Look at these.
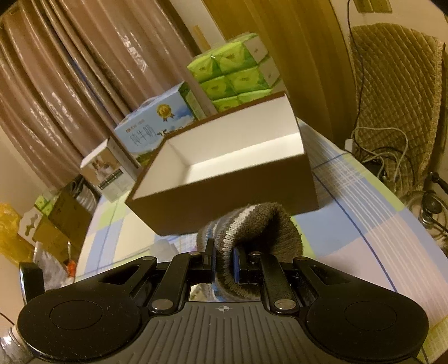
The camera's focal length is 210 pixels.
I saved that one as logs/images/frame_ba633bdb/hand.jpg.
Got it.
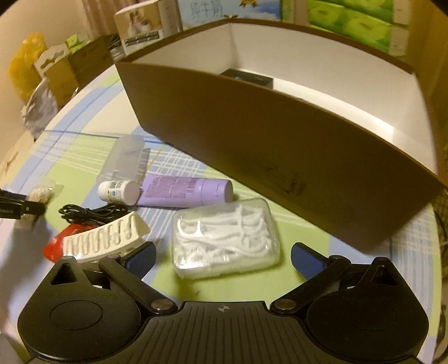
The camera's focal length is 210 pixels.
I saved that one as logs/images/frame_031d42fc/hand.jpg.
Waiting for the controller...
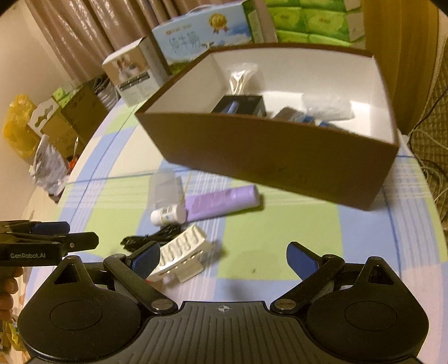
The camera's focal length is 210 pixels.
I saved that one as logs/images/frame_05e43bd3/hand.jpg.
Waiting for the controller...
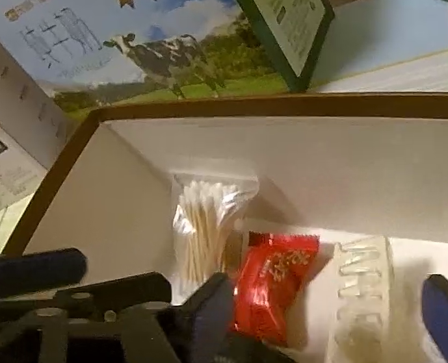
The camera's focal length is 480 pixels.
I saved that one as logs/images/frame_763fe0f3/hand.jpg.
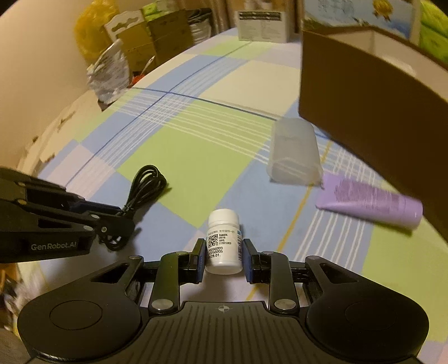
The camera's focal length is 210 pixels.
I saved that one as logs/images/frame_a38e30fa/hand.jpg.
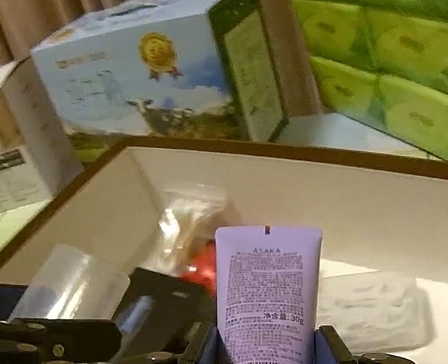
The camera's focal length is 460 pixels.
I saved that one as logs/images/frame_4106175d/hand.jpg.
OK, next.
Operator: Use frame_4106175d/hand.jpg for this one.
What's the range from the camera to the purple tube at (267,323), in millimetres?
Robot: 137mm or so.
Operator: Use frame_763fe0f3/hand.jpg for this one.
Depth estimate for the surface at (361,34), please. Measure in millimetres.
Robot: Roughly 400mm from the viewpoint.
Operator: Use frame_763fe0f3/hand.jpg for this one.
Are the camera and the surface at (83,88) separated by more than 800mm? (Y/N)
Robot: N
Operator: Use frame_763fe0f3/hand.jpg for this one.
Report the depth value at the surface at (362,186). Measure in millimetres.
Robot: Its depth is about 233mm.
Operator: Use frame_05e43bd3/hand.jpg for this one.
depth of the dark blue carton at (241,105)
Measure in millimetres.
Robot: Looks like 336mm.
